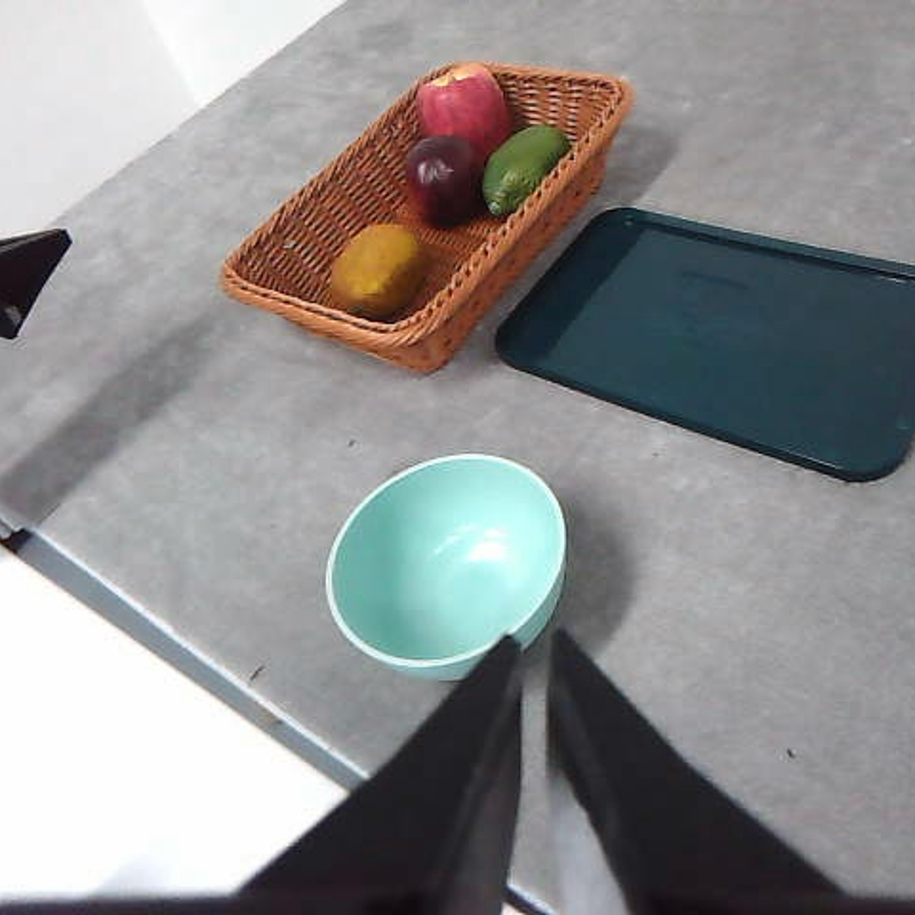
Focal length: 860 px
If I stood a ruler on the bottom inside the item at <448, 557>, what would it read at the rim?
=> about 5.6 cm
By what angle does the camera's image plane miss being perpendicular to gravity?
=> about 42 degrees
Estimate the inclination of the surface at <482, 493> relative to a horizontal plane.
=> about 73 degrees
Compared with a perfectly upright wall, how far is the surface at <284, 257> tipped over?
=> about 17 degrees
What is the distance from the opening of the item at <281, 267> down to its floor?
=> about 5.4 cm
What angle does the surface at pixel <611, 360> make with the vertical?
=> about 90 degrees
